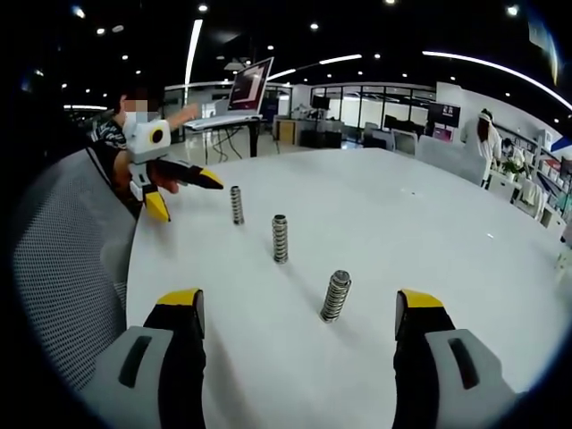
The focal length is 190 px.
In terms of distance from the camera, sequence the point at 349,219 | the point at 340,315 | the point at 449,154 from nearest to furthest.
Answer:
the point at 340,315, the point at 349,219, the point at 449,154

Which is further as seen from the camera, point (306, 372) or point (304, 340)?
point (304, 340)

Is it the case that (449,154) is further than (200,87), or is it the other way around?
(200,87)

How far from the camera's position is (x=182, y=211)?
31.6cm

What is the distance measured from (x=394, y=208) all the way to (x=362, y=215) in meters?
0.093

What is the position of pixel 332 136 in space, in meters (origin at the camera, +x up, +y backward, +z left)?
(2.006, -4.671, -1.022)

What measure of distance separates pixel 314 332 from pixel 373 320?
0.187 ft

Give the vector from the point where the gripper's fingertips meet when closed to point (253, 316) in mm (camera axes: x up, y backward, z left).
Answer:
(-33, -25, 40)

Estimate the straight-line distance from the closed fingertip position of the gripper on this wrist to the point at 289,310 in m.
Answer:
0.045

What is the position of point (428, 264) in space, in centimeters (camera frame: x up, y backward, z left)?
(-7.3, -20.6, -18.6)

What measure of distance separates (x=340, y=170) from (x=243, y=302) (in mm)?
508

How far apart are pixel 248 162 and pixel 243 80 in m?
0.452

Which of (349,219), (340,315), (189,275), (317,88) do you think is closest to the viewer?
(340,315)

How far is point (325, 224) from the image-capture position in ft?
0.966

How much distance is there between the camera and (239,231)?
10.61 inches

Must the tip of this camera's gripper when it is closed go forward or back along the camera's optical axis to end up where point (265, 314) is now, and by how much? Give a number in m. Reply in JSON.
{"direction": "forward", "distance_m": 0.028}

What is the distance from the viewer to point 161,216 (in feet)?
0.666

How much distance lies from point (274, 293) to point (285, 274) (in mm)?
29

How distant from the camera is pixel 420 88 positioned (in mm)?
3443

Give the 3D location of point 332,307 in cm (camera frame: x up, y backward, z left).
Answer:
(-7.7, -13.7, -3.2)

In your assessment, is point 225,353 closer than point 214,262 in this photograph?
Yes

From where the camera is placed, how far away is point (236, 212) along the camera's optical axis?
275 millimetres

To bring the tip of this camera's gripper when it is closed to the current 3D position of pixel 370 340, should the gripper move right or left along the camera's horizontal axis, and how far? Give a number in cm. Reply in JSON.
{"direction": "right", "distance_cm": 6.3}

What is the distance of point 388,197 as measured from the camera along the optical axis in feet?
1.332

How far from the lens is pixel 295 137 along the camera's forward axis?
476.6 cm

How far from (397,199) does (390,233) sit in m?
0.168

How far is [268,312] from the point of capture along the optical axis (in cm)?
15.6
